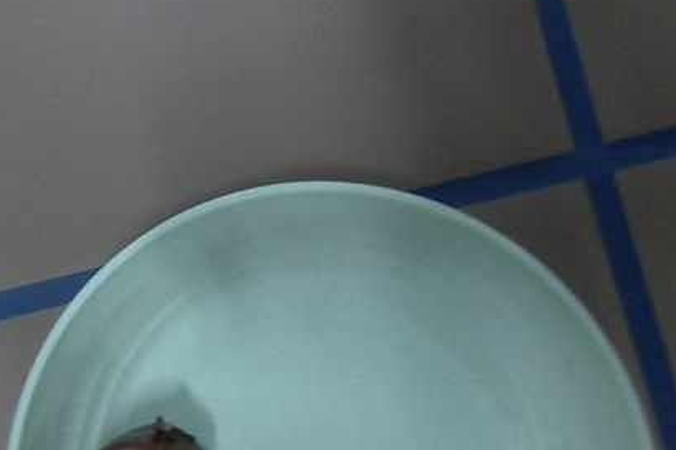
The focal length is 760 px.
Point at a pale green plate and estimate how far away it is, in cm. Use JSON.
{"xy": [395, 389], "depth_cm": 25.4}
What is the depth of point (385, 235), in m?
0.248
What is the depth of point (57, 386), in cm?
24.8
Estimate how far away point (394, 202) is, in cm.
23.7
